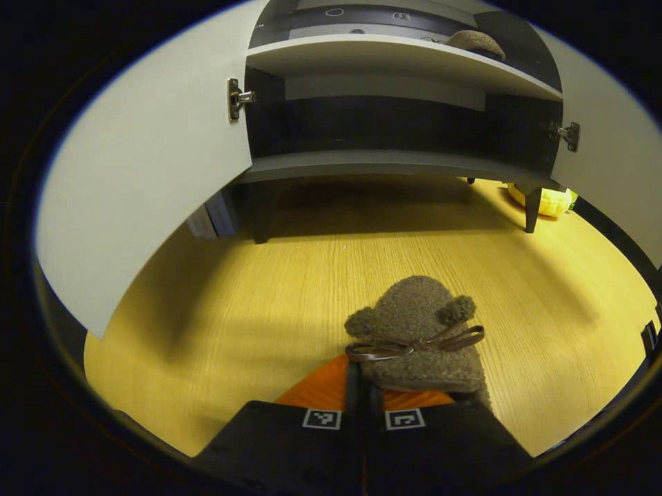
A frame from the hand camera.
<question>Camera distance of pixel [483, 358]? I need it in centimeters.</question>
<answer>Somewhere near 14.1 cm.</answer>
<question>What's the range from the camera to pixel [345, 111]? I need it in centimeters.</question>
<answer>It's about 38.9 cm away.</answer>
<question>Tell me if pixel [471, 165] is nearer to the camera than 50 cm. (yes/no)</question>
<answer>yes</answer>
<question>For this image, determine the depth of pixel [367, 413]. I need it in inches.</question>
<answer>Its depth is about 2.6 in.</answer>
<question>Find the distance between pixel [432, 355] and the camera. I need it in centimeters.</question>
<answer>The camera is 9.4 cm from pixel [432, 355].</answer>
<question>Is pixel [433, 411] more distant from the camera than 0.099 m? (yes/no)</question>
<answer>no</answer>
